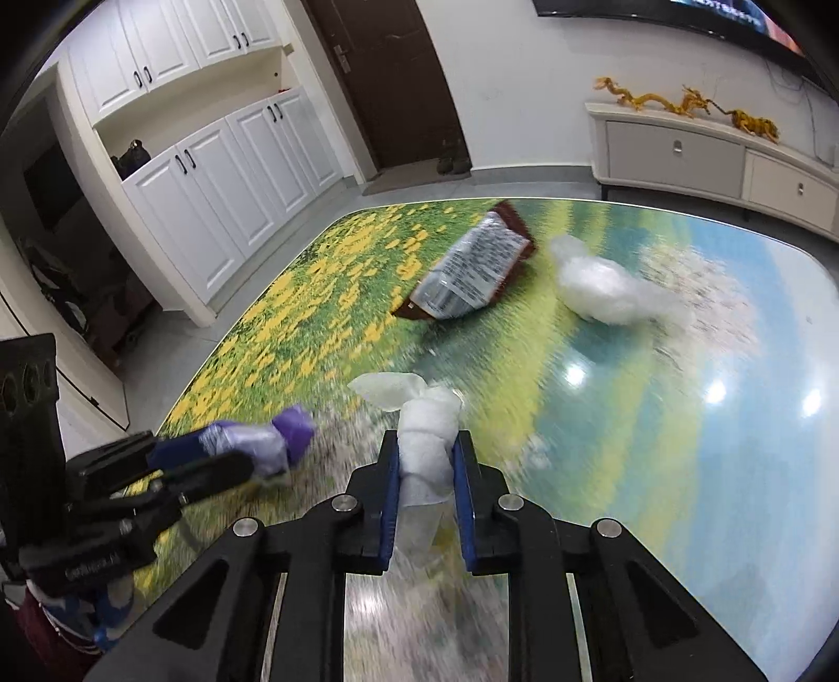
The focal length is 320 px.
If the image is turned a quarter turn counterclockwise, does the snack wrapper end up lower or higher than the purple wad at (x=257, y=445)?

higher

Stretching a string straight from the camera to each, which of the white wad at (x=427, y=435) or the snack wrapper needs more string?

the snack wrapper

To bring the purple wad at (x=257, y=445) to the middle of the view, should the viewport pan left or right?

left

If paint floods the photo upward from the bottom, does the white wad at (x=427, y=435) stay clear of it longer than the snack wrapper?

no

